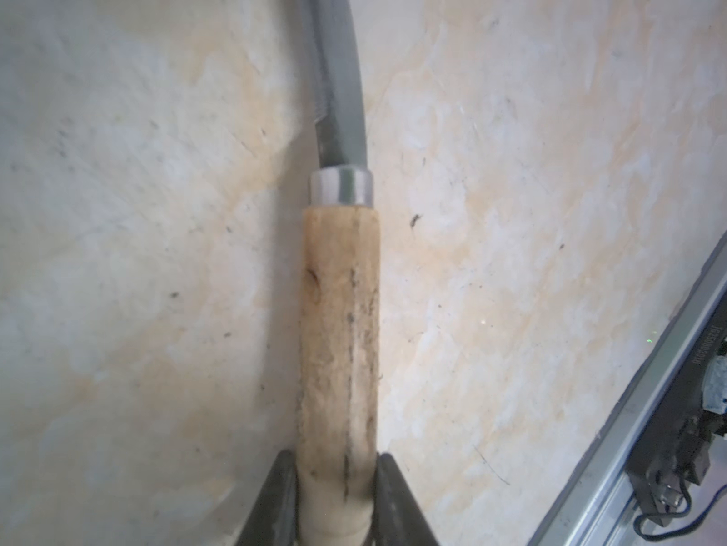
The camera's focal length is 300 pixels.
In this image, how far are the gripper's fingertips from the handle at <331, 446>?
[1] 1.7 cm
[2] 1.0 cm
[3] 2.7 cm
[3]
